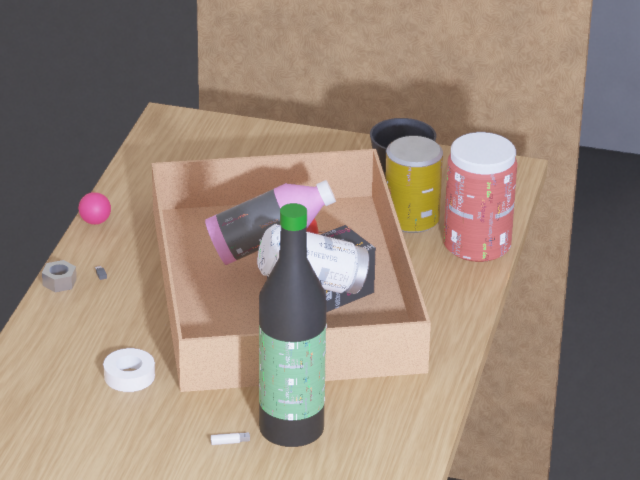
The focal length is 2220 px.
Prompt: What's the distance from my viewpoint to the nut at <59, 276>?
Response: Maybe 281 cm.

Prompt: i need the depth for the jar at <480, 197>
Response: The depth is 282 cm.

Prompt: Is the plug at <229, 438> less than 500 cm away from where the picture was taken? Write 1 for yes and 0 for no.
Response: 1

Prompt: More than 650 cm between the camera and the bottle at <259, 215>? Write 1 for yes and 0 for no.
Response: 0

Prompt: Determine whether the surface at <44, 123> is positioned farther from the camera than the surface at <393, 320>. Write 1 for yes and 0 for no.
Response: 1

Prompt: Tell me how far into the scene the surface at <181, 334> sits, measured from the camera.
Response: Close to 262 cm.

